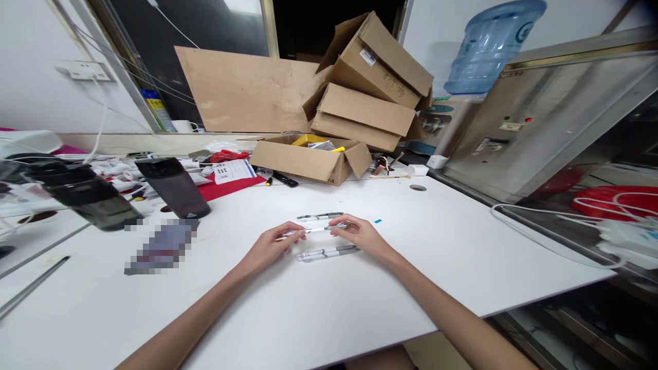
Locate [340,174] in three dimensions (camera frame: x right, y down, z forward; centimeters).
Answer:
(1.8, -4.3, 65.4)

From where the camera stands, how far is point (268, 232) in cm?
32.8

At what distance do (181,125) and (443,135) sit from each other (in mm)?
1542

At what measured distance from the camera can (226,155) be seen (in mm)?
812

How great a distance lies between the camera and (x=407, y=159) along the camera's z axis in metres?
1.07

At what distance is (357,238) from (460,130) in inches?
37.06

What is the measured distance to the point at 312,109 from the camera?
2.599 ft

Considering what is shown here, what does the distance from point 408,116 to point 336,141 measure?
14.88 inches

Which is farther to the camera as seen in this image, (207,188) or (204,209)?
(207,188)

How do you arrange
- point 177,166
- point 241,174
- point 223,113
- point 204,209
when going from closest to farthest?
1. point 177,166
2. point 204,209
3. point 241,174
4. point 223,113

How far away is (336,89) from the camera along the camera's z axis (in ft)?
2.37

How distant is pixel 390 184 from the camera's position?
0.72 meters

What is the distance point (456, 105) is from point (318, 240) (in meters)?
1.06

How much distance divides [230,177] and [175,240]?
1.195ft

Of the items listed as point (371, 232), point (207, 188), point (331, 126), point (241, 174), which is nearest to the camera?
point (371, 232)

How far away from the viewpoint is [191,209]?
44.3 centimetres

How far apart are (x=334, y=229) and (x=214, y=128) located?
115.1 centimetres

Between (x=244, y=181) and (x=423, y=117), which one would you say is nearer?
(x=244, y=181)

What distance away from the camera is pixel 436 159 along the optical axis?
83.9cm

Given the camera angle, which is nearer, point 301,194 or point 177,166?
point 177,166

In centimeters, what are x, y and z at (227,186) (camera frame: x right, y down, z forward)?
(-43.0, 1.8, 64.0)

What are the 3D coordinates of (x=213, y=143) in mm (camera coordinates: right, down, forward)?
(-687, -290, 903)

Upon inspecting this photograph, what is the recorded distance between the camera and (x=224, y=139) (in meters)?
1.01
